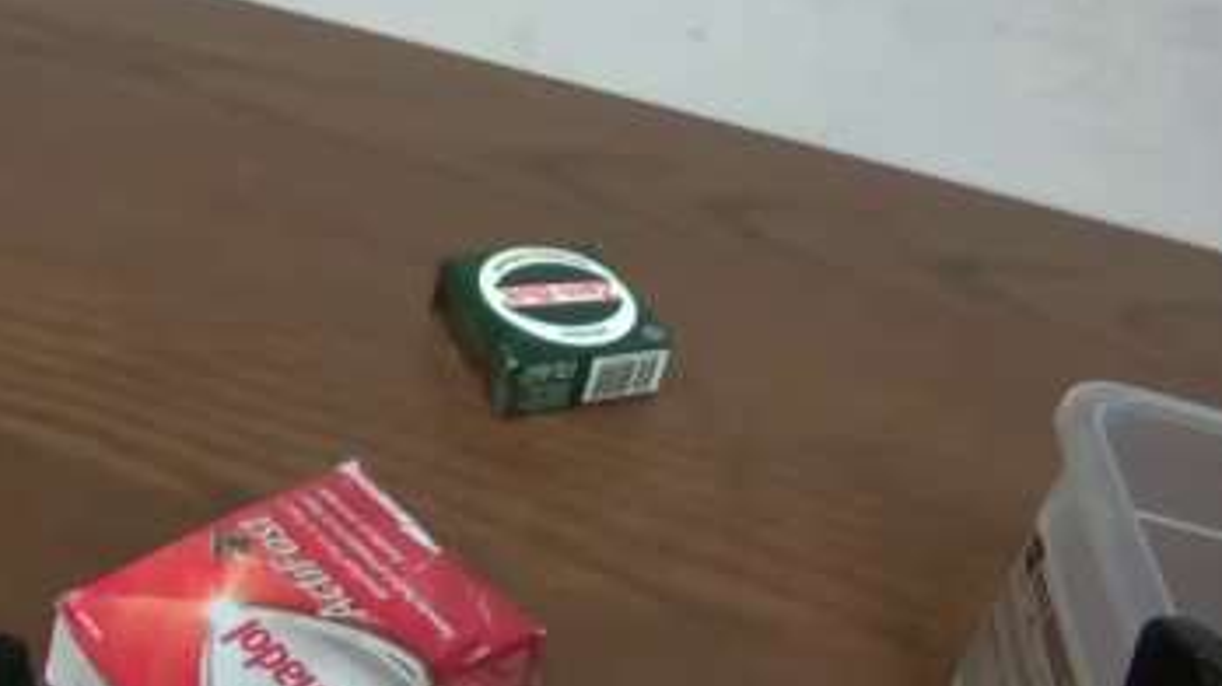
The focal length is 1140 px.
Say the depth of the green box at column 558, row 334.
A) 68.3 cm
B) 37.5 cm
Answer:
B)
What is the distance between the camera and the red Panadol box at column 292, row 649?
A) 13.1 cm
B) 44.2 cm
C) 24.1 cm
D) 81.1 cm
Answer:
C)
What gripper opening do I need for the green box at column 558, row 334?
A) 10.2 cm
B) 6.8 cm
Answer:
B)
